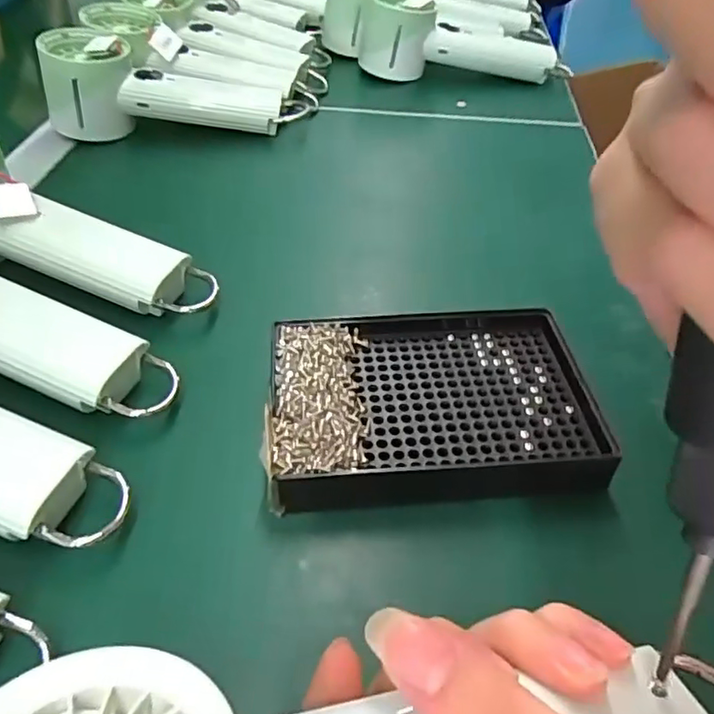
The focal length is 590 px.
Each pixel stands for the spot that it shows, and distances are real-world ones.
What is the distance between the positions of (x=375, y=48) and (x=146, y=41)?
20.1 cm

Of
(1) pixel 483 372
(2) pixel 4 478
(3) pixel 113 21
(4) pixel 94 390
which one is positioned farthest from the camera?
(3) pixel 113 21

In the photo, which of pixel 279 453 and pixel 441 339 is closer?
pixel 279 453

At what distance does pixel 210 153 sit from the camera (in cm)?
45.6

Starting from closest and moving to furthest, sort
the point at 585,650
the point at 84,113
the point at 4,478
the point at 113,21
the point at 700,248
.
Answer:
the point at 700,248 → the point at 585,650 → the point at 4,478 → the point at 84,113 → the point at 113,21

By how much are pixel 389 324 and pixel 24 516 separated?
0.175 metres

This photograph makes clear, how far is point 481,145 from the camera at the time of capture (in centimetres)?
48.3

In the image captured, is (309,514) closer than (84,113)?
Yes

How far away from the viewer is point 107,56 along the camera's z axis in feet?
1.403

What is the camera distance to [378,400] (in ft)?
0.868

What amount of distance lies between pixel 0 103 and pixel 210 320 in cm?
140.7

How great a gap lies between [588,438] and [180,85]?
1.277 ft

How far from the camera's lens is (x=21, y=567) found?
216 mm

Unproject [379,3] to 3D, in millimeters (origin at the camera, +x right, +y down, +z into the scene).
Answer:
(20, -317, 530)

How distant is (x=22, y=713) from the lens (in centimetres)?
12.8

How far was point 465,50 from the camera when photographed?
0.534 meters

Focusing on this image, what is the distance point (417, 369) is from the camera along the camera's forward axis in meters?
0.279

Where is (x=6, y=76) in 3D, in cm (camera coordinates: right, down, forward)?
(-79.8, -63.8, 132.2)

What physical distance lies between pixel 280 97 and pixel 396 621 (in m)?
0.432

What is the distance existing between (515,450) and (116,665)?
0.552ft

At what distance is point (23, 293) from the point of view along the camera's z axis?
277 mm

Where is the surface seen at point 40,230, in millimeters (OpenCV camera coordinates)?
(-167, -67, 308)
